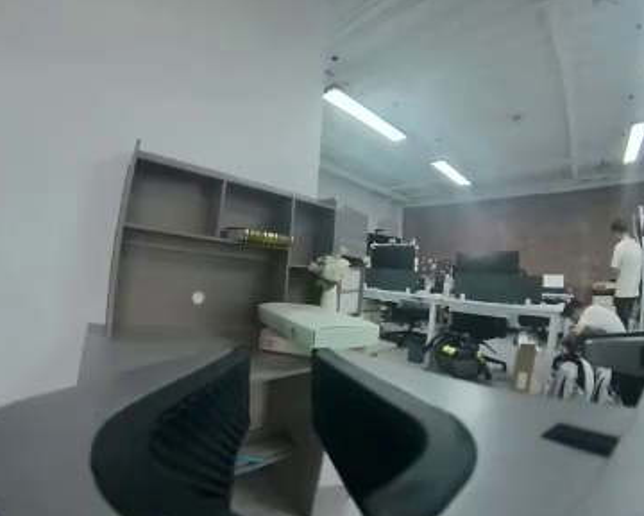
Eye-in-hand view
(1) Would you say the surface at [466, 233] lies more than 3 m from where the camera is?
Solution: Yes
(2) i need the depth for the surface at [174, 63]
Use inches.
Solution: It's 31.4 in away.
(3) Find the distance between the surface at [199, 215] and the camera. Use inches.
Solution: That's 36.7 in.
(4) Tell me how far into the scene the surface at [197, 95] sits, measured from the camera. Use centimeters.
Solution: The camera is 88.5 cm from the surface at [197, 95].
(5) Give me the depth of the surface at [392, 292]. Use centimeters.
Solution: Around 314.8 cm.
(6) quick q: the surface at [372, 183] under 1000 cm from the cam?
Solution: Yes
